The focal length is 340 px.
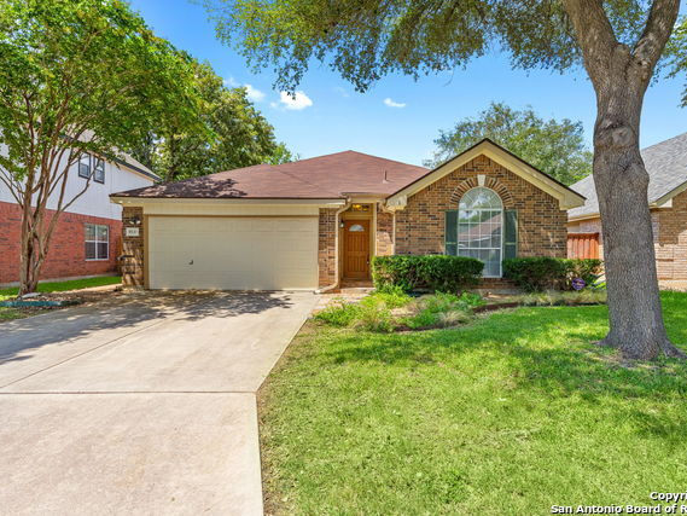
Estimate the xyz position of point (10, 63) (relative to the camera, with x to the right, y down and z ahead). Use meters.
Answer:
(-7.19, -4.21, 7.65)

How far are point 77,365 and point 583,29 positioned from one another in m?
8.17

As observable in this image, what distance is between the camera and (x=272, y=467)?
2355 millimetres

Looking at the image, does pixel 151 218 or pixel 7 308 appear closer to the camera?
pixel 7 308

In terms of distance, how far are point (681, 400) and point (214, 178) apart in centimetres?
1356

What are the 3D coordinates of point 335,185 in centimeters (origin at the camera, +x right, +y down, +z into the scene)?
(-28, -262, 1228)

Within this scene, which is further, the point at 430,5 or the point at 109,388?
the point at 430,5

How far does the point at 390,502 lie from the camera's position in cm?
197

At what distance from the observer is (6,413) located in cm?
323

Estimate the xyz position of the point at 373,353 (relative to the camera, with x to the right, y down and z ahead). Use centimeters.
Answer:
(42, 128, 452)

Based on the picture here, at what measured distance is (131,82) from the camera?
8603mm

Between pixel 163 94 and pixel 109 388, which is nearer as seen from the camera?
pixel 109 388

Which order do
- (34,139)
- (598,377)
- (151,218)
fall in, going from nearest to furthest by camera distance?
(598,377)
(34,139)
(151,218)

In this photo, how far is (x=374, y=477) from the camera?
217 cm

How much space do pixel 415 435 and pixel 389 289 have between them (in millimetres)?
6816

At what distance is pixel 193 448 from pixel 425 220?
8.91 m

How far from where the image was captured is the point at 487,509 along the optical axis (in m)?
1.88

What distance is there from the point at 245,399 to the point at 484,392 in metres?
2.36

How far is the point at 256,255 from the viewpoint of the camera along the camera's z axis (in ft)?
36.8

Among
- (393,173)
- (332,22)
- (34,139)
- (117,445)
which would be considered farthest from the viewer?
(393,173)

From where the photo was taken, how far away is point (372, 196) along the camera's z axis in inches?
429

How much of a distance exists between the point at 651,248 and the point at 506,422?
3.30 metres

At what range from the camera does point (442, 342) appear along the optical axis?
4937mm
